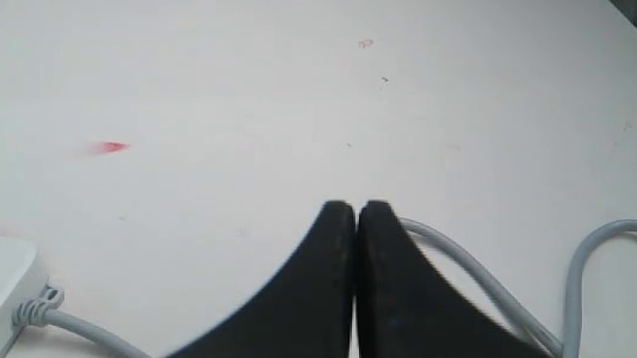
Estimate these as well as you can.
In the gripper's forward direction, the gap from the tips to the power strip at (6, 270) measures 152 mm.
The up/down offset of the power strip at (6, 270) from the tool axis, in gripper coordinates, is 106 mm down.
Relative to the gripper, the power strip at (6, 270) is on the left.
